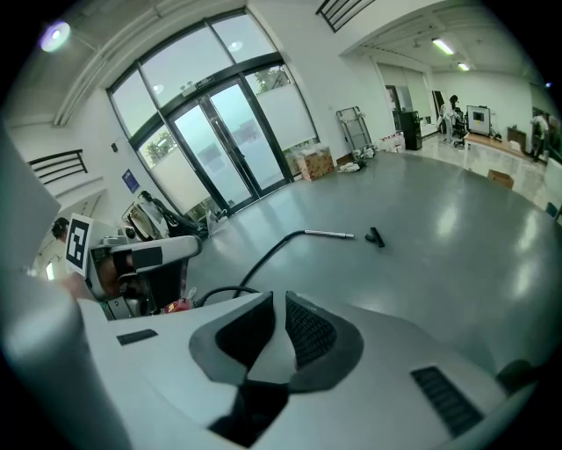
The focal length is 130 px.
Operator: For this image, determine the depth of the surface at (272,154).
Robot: I'd say 246 centimeters.
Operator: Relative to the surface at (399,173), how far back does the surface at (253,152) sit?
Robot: Close to 88 centimeters.
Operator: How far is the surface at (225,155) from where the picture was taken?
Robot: About 224 centimeters.
